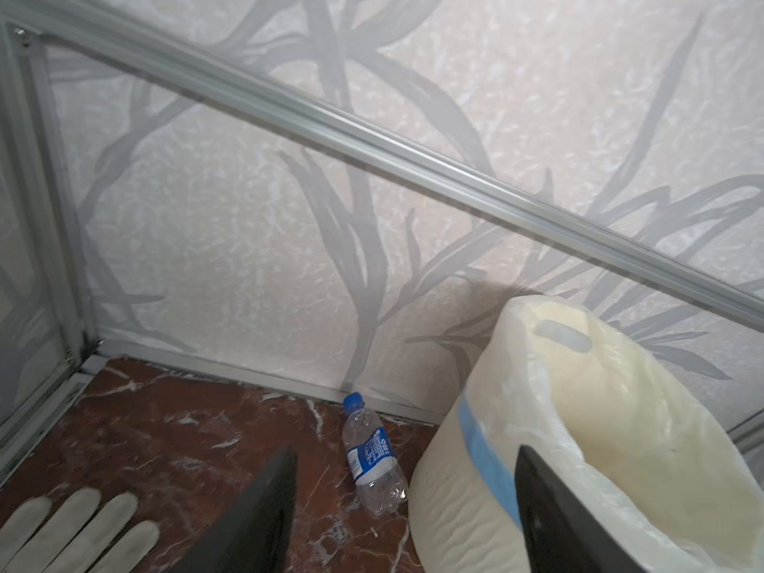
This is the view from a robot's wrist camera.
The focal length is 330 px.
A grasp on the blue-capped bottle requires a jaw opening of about six centimetres.
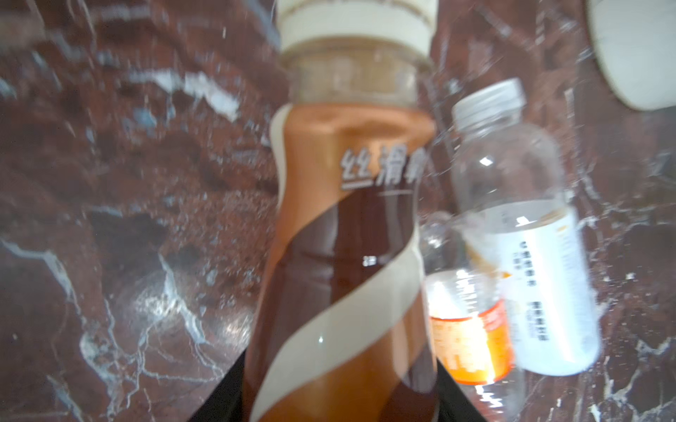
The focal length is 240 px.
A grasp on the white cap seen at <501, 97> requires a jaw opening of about two centimetres.
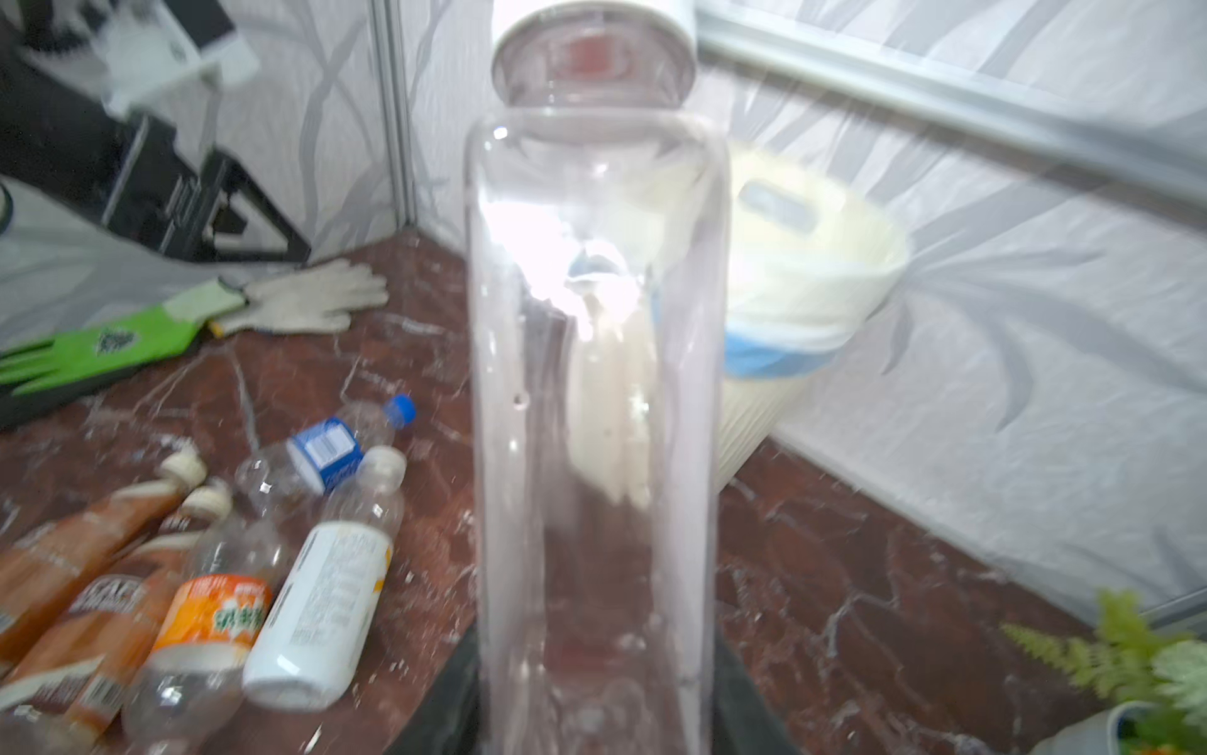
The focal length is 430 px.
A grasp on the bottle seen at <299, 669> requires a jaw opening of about six centimetres.
